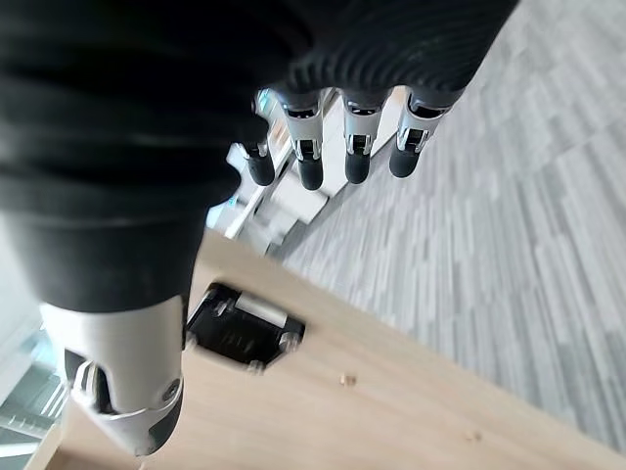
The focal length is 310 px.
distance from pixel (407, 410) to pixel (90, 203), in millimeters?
The distance is about 211 millimeters.
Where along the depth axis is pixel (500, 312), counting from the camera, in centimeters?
About 93 centimeters from the camera.
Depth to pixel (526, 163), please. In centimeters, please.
It's 111 centimeters away.
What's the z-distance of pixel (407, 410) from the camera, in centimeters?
I'd say 20 centimeters.
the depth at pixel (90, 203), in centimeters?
Roughly 5 centimeters.
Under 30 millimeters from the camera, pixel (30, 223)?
No
